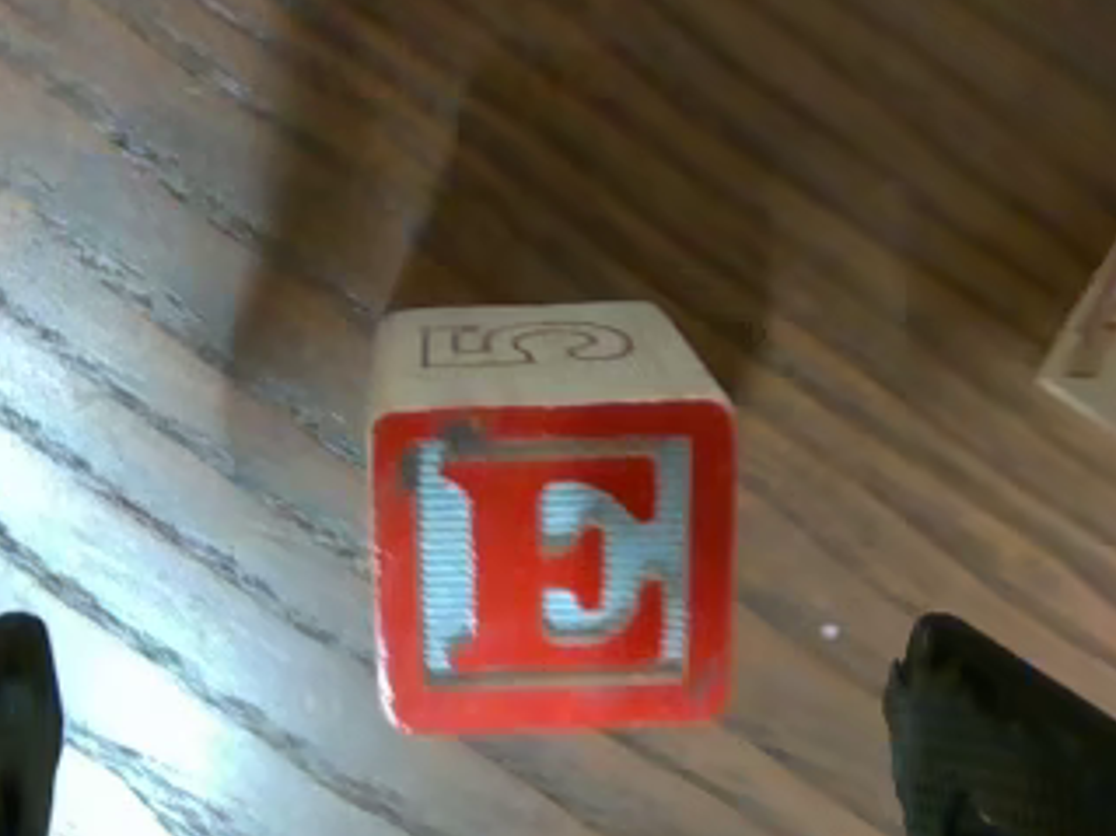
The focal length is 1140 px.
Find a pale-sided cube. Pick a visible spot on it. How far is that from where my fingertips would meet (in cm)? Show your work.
Where the fingertips would meet: pixel (456, 682), depth ~ 9.5 cm
Pale-sided cube: pixel (554, 477), depth ~ 9.3 cm
Forward = object depth - fingertip depth = 9.3 - 9.5 = -0.2 cm
Right of the fingertips ~ 0.8 cm
Down from the fingertips ~ -1.8 cm
Total distance = sqrt(forward**2 + right**2 + down**2) = sqrt((-0.2)**2 + 0.8**2 + (-1.8)**2) = 2.0 cm
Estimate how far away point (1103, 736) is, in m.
0.071
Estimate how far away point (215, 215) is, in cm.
11.7
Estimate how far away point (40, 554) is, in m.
0.126
